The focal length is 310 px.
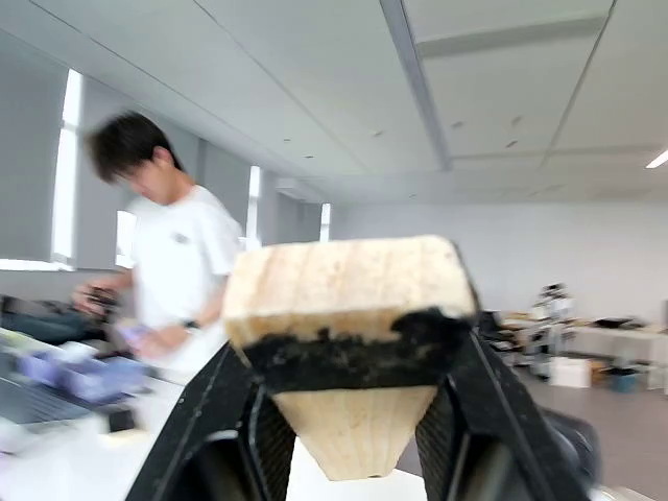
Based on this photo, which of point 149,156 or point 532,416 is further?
point 149,156

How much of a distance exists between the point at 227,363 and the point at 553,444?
0.194 ft

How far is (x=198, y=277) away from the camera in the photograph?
102.7 cm

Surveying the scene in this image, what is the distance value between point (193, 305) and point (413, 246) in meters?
1.109

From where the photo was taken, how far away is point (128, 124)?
3.068 feet

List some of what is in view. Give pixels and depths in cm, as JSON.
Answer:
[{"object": "black-tipped wooden leg", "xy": [344, 303], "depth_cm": 4.9}]

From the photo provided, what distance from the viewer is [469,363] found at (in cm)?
6.2

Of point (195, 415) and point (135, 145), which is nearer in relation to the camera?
point (195, 415)

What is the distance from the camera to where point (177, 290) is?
1.038m

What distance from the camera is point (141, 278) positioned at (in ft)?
3.605

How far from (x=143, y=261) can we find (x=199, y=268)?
0.223m

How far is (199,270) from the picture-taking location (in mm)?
1026

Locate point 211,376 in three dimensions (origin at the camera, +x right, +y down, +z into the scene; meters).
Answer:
(-0.025, 0.021, 0.061)

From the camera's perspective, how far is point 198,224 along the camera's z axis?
101.8 cm

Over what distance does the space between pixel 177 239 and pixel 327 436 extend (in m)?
1.097

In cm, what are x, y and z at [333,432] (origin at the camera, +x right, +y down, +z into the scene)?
(-0.2, 3.7, 7.2)

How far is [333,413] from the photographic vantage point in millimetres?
65
